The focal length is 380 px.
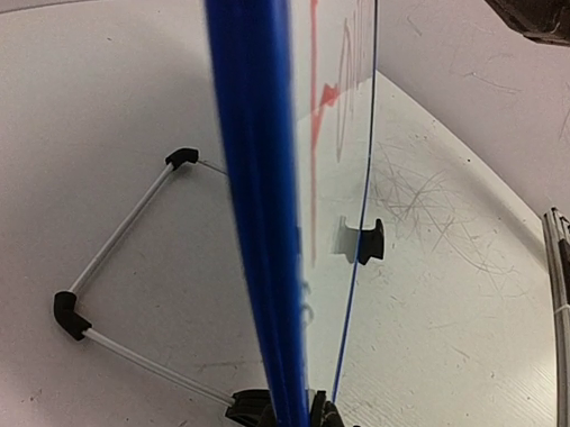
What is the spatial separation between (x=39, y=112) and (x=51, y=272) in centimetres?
13.8

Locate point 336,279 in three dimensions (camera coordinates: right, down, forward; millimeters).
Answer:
(37, 47, 270)

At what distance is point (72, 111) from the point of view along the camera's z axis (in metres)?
0.259

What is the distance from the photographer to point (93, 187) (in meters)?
0.227

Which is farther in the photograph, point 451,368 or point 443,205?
point 443,205

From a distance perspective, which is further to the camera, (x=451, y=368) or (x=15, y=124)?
(x=451, y=368)

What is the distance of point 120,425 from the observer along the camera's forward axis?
5.77 inches

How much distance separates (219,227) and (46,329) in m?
0.131

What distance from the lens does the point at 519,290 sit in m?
0.400

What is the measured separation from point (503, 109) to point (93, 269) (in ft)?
2.295

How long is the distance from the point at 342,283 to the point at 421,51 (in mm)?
562

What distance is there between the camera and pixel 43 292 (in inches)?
6.63

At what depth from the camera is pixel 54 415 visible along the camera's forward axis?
0.440ft

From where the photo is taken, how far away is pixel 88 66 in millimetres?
302

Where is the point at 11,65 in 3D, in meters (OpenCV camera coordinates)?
(-0.237, -0.128, 0.257)

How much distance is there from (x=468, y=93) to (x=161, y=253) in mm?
639

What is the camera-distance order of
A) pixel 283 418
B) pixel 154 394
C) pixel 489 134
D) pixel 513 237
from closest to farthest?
1. pixel 283 418
2. pixel 154 394
3. pixel 513 237
4. pixel 489 134

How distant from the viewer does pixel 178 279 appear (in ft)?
0.702

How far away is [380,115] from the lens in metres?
0.530

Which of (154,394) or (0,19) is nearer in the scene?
(154,394)

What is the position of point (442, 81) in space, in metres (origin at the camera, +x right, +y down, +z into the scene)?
(0.295, -0.251, 0.652)

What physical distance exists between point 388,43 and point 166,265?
2.098 ft

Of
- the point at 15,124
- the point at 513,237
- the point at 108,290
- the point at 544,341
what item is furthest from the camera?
the point at 513,237
